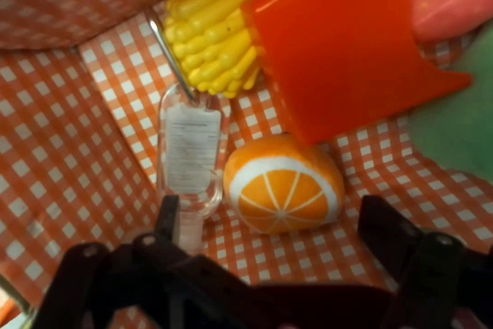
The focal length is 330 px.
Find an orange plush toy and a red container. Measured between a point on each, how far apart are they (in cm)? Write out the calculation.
Orange plush toy: pixel (282, 191), depth ≈ 16.1 cm
Red container: pixel (347, 64), depth ≈ 12.8 cm
Gap across the image ≈ 5.4 cm
Depth gap = 16.1 - 12.8 = 3.3 cm
Distance = sqrt(gap across the image^2 + depth gap^2) = sqrt(5.4^2 + 3.3^2) = 6.3 cm
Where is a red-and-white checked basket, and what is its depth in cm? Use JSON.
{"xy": [0, 136], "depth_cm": 12.8}
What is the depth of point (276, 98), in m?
0.153
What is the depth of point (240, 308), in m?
0.078
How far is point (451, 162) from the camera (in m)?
0.150
